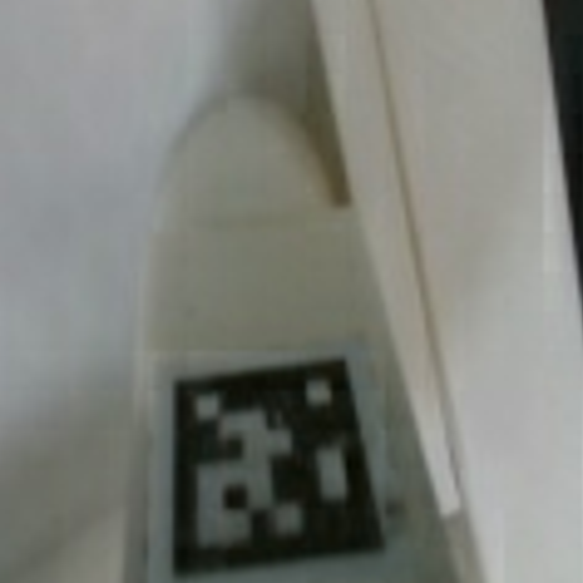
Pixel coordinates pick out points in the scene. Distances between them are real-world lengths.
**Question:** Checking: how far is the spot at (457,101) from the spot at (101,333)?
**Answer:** Roughly 7.0 cm.

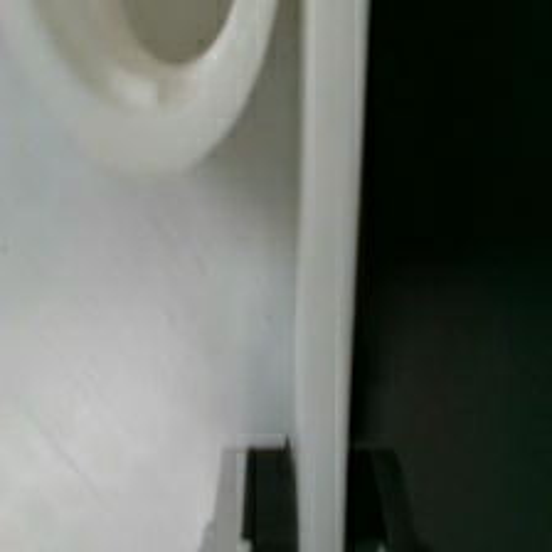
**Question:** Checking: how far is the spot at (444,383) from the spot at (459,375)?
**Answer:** Roughly 0.5 cm.

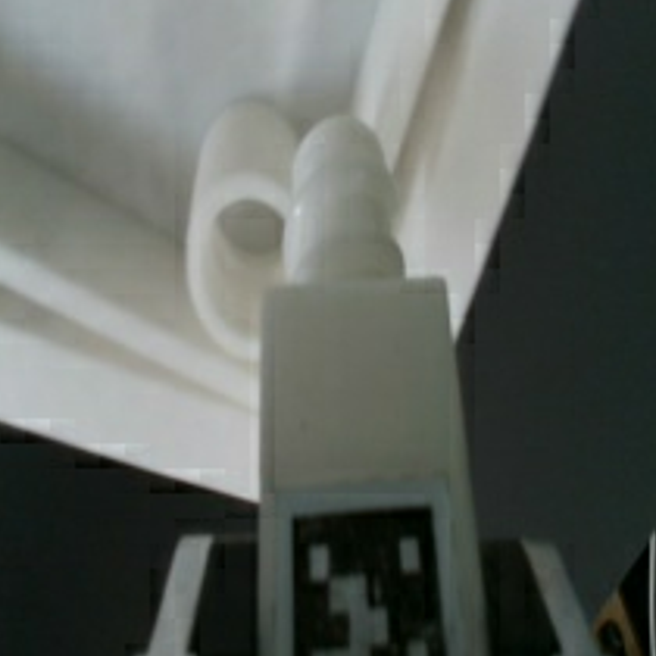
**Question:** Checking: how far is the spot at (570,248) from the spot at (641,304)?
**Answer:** Roughly 3.7 cm.

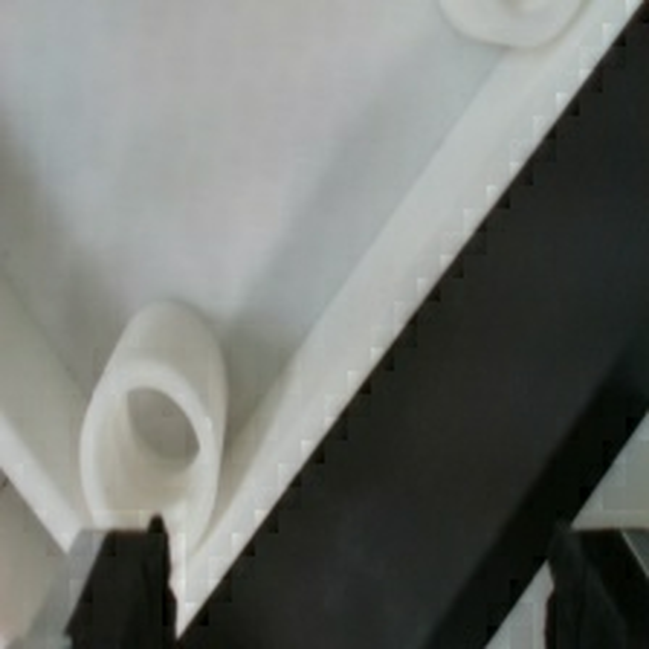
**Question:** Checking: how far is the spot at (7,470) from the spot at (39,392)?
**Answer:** Roughly 1.4 cm.

